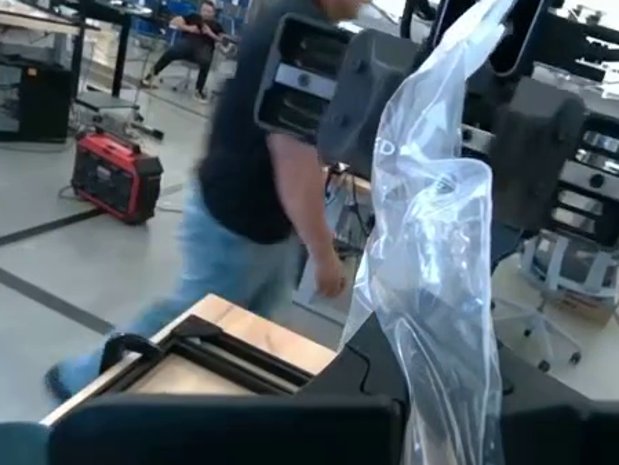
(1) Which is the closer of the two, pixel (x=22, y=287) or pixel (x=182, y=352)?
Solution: pixel (x=182, y=352)
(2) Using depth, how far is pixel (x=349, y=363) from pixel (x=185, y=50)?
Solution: It comes to 5.52 m.
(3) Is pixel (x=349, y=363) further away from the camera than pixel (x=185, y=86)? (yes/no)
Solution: No
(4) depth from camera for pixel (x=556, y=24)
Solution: About 0.19 m.
